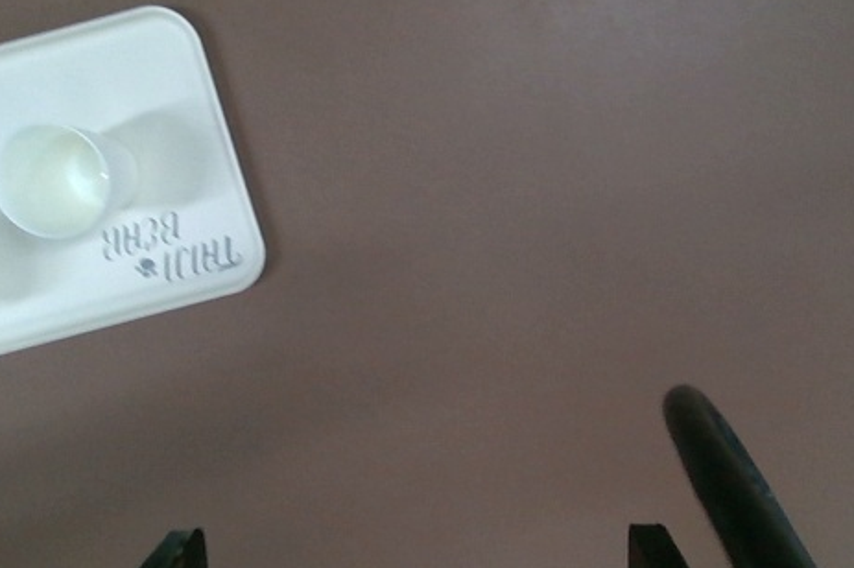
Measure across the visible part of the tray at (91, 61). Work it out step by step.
True size ~ 22.6 cm
Edges: (2, 45), (78, 334)
Apparent size = sqrt((78 - 2)**2 + (334 - 45)**2) = 299 px
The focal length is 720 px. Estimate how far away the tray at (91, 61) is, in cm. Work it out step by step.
Depth = focal length * true size / apparent size = 720 * 22.6 / 299 = 54.4 cm
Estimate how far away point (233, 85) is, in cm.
54.2
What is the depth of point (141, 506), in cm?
60.6
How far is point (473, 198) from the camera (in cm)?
56.6
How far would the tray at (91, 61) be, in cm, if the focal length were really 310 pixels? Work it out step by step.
Depth = focal length * true size / apparent size = 310 * 22.6 / 299 = 23.4 cm
